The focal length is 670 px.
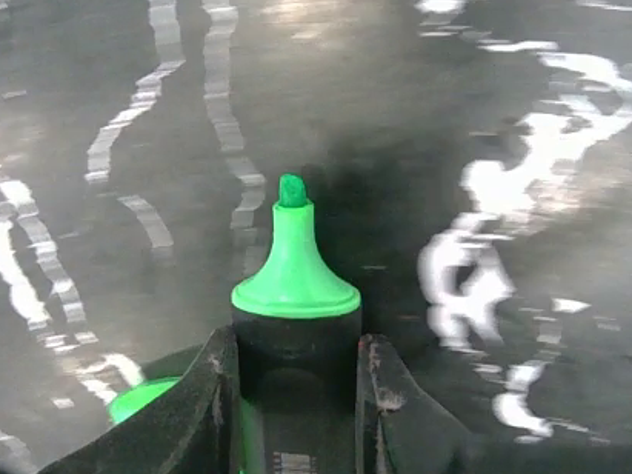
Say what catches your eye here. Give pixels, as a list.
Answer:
- green cap (133, 400)

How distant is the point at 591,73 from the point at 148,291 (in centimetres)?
10.6

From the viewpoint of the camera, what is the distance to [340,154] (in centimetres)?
13.9

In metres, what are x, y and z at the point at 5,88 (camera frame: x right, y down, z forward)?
(-0.067, -0.032, 0.147)

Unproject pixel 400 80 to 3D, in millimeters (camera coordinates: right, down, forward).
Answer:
(17, -31, 132)

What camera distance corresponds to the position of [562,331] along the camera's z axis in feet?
0.466

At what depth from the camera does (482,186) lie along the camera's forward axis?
0.136 metres

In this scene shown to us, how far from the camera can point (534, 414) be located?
14.9 centimetres

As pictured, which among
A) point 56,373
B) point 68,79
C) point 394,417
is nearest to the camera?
point 394,417

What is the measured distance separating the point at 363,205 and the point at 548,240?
0.039 metres

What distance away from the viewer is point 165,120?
143 mm

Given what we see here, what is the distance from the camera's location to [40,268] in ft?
0.525

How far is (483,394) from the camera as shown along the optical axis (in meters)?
0.150

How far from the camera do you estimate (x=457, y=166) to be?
0.443 feet

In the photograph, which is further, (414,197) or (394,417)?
(414,197)

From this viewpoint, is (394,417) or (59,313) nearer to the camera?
(394,417)

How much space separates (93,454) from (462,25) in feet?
0.321

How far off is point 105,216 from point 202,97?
0.036 metres
